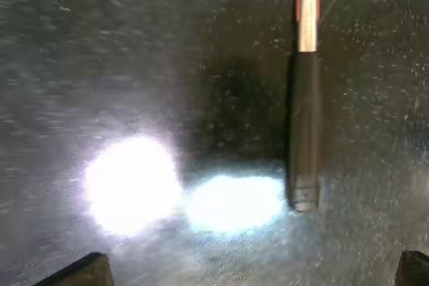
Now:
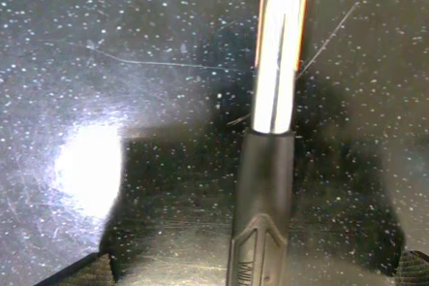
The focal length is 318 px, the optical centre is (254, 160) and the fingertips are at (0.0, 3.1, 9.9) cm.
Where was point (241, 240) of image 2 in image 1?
[297, 115]
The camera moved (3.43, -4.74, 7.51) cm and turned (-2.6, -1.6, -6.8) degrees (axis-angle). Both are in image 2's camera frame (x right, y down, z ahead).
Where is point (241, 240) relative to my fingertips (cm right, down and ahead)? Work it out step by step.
In image 1: (297, 115)
Lens distortion: small
Without the rotation = (297, 115) rotated by (2.6, 1.6, 6.8) degrees = (312, 106)
Shift in y = 106 - 240 = -134 px
Pixels from centre = 106 - 160 = -54 px
Depth = (focal length × move down - pixels from centre × move ahead) / shift = (318 × (-4.74) - (-54) × 7.51) / (-134) = (-1507.32 - (-405.54)) / (-134) = -1101.78 / (-134) = 8.2 cm
Right of the camera = (x - centre x) × depth / focal length = (241 - 254) × 8.2 / 318 = -0.3 cm
Down from the camera = (y - centre y) × depth / focal length = (240 - 160) × 8.2 / 318 = 2.1 cm
From the fingertips = (right, down, depth) - fingertips = (-0.3, 2.1, 8.2) - (0.0, 3.1, 9.9) = (-0.3, -1.0, -1.7) cm
Would the fingertips close on that exact spot? maybe
